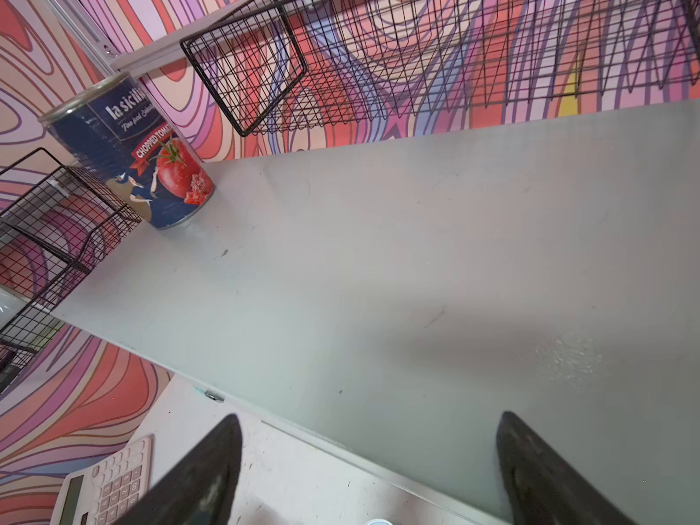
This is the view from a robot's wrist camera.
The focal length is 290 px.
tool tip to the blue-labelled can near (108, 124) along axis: 18.6 cm
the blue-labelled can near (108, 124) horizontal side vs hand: left
